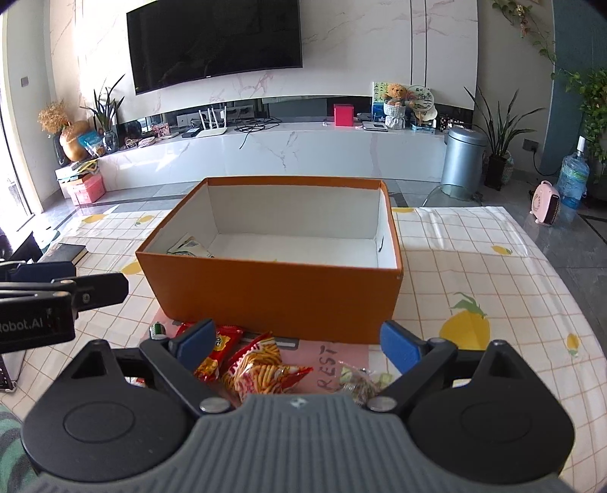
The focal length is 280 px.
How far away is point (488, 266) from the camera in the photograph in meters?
0.411

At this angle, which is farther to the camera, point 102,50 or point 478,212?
point 102,50

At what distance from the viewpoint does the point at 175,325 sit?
0.352 m

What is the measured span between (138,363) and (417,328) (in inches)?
12.99

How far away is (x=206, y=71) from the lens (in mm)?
1479

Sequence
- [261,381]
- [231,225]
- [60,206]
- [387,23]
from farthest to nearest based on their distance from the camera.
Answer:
[60,206] > [387,23] > [231,225] > [261,381]

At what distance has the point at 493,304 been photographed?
347 mm

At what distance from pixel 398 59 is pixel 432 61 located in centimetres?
23.3

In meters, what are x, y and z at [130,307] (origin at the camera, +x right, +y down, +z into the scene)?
(-0.264, 0.080, 0.379)

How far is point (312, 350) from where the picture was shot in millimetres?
319

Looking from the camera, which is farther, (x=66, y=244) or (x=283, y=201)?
(x=66, y=244)

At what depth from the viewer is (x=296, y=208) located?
0.462 meters

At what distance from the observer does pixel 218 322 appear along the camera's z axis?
1.110ft

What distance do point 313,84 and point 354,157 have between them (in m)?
0.560

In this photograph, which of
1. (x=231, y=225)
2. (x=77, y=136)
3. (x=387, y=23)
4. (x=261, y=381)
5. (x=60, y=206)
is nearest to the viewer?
(x=261, y=381)

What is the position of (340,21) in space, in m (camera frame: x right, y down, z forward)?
(0.239, -1.441, 1.294)

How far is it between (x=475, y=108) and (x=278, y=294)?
2035 mm

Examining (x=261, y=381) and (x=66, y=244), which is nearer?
(x=261, y=381)

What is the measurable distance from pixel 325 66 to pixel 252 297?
68.51 inches

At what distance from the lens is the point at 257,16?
123.4 centimetres

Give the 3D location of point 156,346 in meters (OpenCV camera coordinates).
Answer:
(-0.049, 0.031, 0.084)

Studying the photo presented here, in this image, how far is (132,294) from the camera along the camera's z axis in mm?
401

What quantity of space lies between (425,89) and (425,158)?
1.580ft
